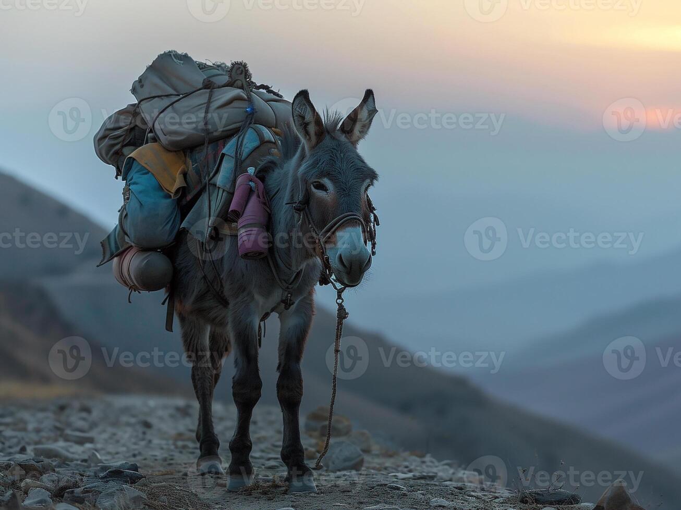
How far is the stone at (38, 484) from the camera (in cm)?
648.8
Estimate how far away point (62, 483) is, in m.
6.75
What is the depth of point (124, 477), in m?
7.32
